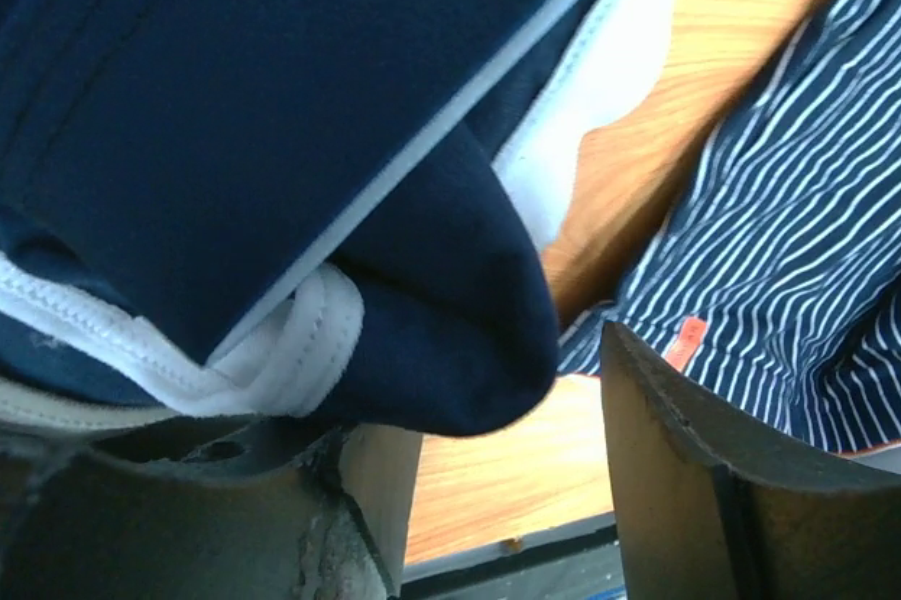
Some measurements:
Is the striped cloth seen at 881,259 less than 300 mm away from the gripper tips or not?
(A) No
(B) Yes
B
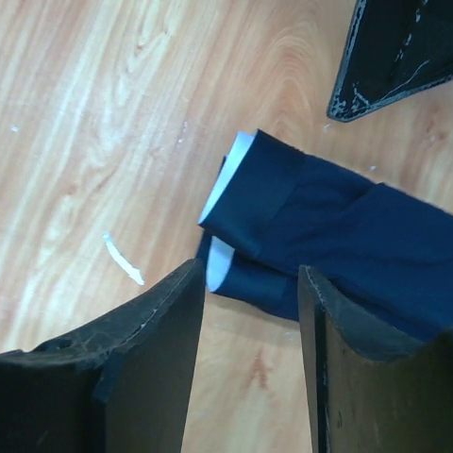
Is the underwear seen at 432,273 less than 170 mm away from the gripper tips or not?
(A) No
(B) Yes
B
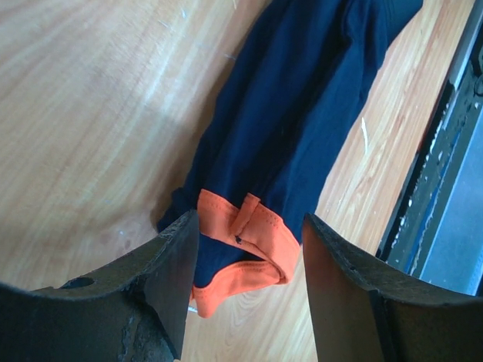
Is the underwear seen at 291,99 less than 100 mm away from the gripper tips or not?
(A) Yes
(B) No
A
